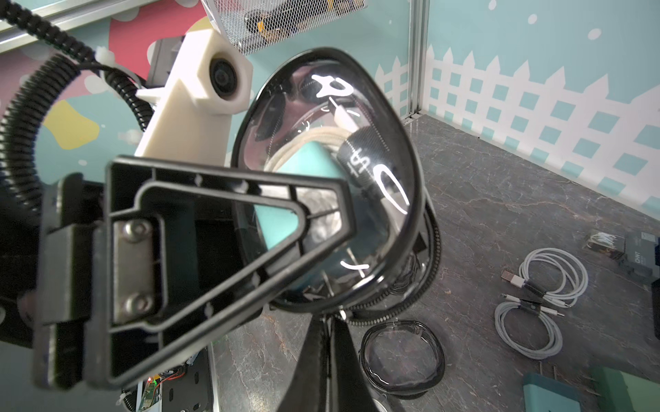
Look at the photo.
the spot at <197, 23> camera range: 0.423 m
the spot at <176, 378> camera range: 0.365 m
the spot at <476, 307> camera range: 0.343 m
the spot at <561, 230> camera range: 0.386 m
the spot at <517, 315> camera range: 0.325 m
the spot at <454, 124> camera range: 0.672 m
